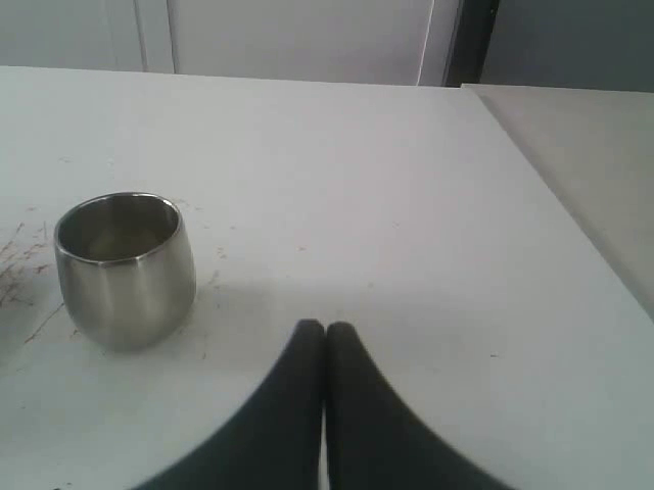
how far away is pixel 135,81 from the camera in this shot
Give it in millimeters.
approximately 654 millimeters
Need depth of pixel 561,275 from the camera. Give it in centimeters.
approximately 40.4 centimeters
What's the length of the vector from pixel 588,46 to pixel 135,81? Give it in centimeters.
approximately 85.8 centimeters
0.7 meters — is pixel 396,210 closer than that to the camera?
yes
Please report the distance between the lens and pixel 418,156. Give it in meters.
approximately 0.543 meters
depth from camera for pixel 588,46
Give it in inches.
approximately 39.6 inches
